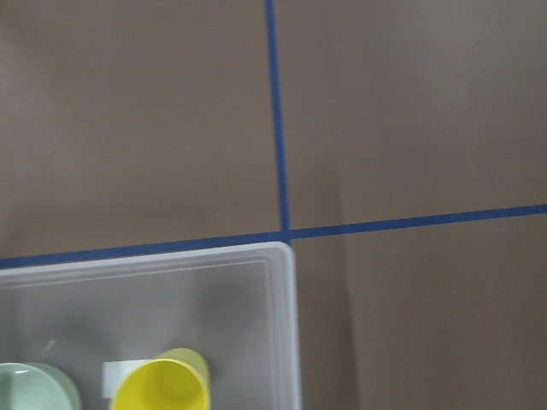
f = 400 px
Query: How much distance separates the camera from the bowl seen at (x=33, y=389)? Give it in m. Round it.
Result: 0.37
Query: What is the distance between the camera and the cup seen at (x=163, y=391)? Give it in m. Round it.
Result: 0.37
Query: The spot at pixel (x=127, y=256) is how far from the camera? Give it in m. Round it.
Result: 0.40
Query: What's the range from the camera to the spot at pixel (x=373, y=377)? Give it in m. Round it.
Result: 0.42
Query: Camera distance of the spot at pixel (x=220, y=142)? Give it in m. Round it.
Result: 0.43
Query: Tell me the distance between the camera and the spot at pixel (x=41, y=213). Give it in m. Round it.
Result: 0.41
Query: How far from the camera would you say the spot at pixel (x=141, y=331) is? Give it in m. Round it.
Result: 0.39
